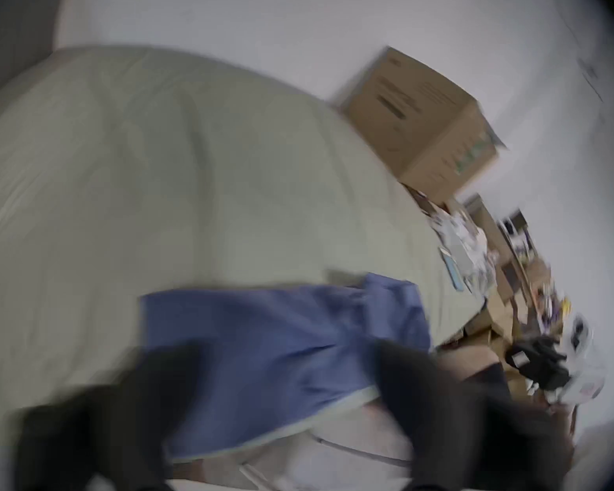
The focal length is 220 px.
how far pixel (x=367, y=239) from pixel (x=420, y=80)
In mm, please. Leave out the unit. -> 905
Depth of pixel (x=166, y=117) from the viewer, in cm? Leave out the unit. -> 29.2
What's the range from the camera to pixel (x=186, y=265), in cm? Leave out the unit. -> 19.8
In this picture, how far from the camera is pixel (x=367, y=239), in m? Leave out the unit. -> 0.426
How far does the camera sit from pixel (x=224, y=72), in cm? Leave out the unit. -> 55.4
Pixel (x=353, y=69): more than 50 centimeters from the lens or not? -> Yes.
